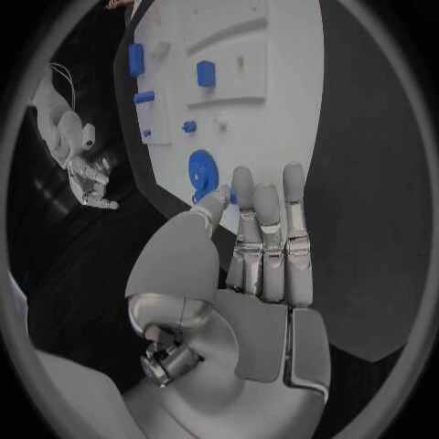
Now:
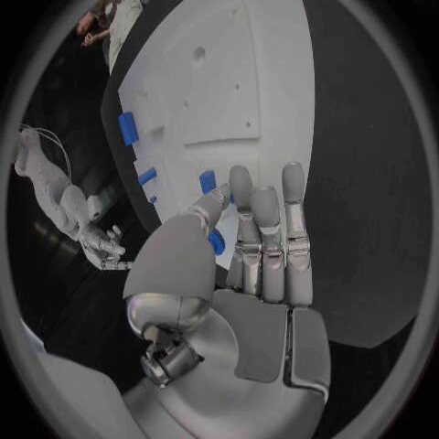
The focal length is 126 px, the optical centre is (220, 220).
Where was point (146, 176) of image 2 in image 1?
[143, 97]
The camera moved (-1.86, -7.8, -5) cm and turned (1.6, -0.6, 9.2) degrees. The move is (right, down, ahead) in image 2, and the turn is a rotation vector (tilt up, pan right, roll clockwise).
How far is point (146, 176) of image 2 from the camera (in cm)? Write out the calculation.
In image 1: (143, 97)
Lens distortion: too large to triangulate
Depth ≈ 20.7 cm
